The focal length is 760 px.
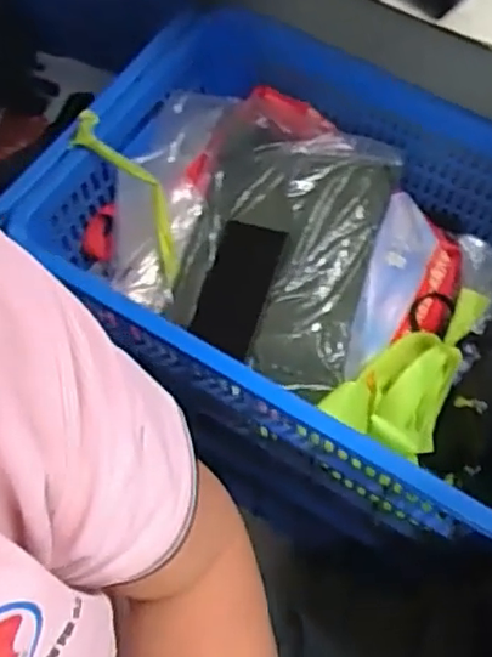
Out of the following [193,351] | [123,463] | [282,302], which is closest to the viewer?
[123,463]

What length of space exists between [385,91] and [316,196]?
0.506 ft

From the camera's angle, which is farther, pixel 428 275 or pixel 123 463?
pixel 428 275

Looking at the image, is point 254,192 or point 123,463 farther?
point 254,192

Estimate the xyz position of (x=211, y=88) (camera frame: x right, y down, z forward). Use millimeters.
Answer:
(-42, -303, 933)

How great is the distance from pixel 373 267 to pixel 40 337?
0.710m

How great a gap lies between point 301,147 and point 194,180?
14.9 centimetres

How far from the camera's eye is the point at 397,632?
3.554 ft

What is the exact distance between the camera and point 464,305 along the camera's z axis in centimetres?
91.9

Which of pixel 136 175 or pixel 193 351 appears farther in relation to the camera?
pixel 136 175

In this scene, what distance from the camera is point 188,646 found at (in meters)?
0.415

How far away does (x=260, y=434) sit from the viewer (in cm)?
87.3

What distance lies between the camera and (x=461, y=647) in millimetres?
1044

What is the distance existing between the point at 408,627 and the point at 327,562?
0.462ft

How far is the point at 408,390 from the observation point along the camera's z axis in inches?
33.94

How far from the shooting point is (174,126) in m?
0.898

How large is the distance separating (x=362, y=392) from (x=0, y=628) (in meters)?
0.627

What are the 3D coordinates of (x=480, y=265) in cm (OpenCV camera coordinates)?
(30.7, -8.3, 96.2)

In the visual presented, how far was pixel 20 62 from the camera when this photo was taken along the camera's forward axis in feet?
3.727

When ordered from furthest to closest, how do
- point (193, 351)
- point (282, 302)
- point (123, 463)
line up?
point (282, 302), point (193, 351), point (123, 463)

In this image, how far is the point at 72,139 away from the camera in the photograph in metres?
0.806

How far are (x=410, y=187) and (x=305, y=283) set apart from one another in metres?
0.233

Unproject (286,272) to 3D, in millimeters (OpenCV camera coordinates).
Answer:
(48, -66, 864)
